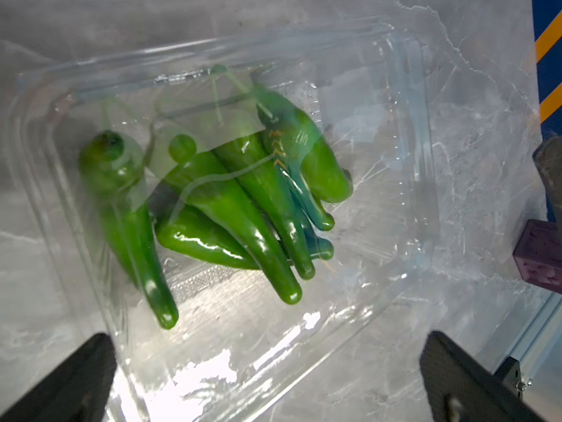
### Align with the container at [203, 374]: left or right?
left

### Is the small purple cube at [543, 266] leftwards compared to the claw? Answer yes or no.
No.

### For the TCP to reach the pepper at [118, 155], what translation is needed in the TCP frame? Answer in centimetres. Just the number. Count right and down and forward as positive.
(-6.5, -3.2, 6.1)

